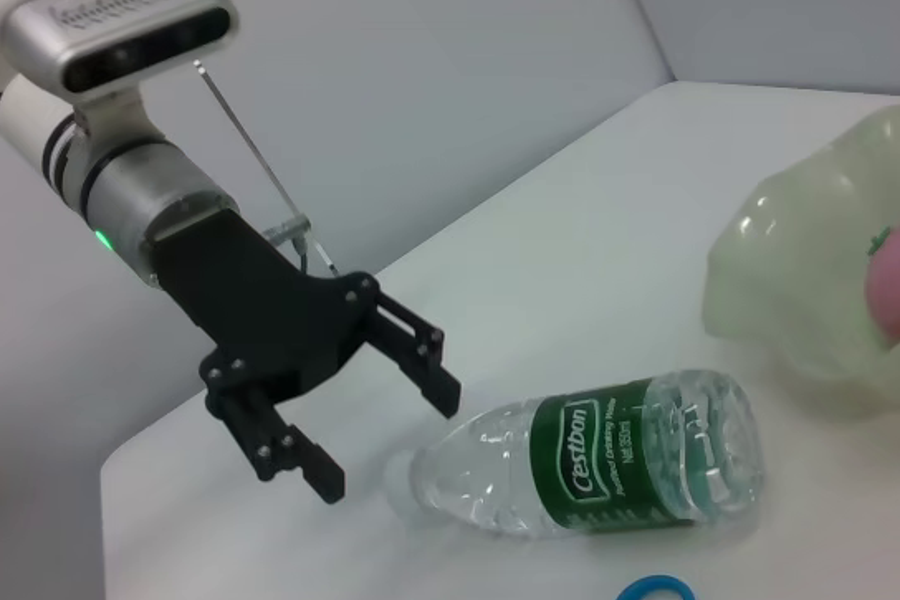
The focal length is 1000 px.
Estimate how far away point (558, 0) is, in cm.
87.5
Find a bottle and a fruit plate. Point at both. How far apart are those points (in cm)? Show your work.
Bottle: at (659, 452), depth ~ 39.6 cm
Fruit plate: at (788, 261), depth ~ 50.1 cm
Difference across the image ~ 11.4 cm
Depth difference = 50.1 - 39.6 = 10.5 cm
Straight-line distance = sqrt(difference across the image**2 + depth difference**2) = sqrt(11.4**2 + 10.5**2) = 15.5 cm
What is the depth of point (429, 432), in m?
0.598
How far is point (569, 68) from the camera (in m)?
0.898
